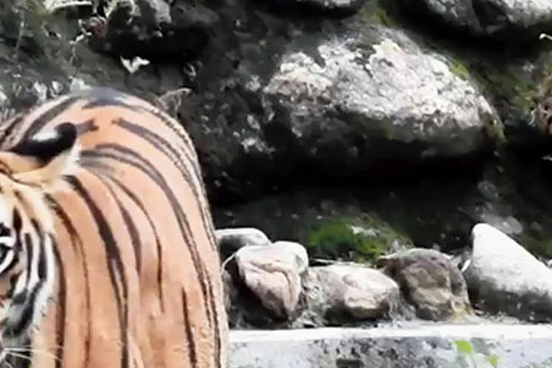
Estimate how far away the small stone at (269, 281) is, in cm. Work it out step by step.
Endpoints: (278, 241), (279, 320)
True size ≈ 14.9 cm
Size in pixels = √((279 − 278)² + (320 − 241)²) = 79 px
Focal length ≈ 9050 px
Distance = focal length × true size / size in pixels = 9050 × 14.9 / 79 = 1706.9 cm
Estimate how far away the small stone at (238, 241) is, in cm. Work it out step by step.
Endpoints: (219, 254), (268, 237)
True size ≈ 9.8 cm
Size in pixels = √((268 − 219)² + (254 − 237)²) = 52 px
Distance = focal length × true size / size in pixels = 9050 × 9.8 / 52 = 1705.6 cm
